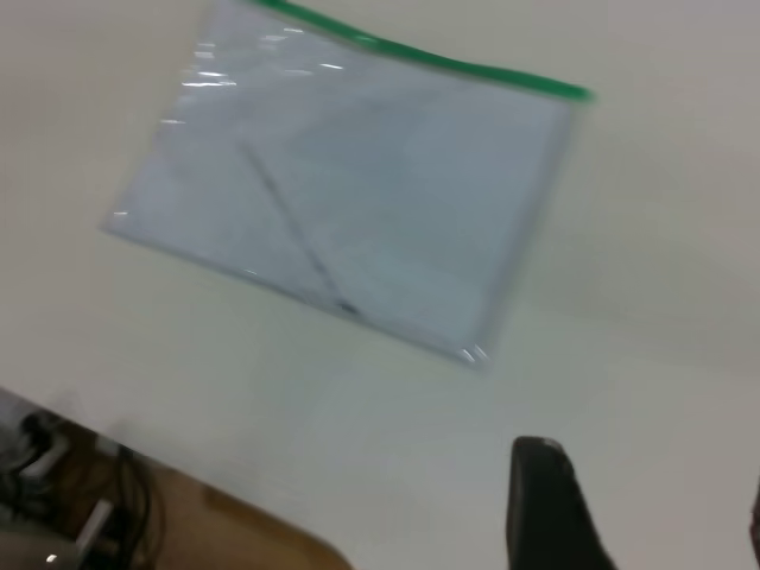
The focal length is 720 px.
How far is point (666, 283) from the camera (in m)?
0.480
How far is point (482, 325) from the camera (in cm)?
48.7
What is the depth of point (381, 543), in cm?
44.7
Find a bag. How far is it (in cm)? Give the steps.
Pixel: (355, 201)
Endpoints: (177, 99), (530, 228)
Apparent size = sqrt((530 - 177)**2 + (228 - 99)**2) = 376 px
Actual size ~ 30.2 cm
Distance = focal length * actual size / apparent size = 720 * 30.2 / 376 = 57.8 cm
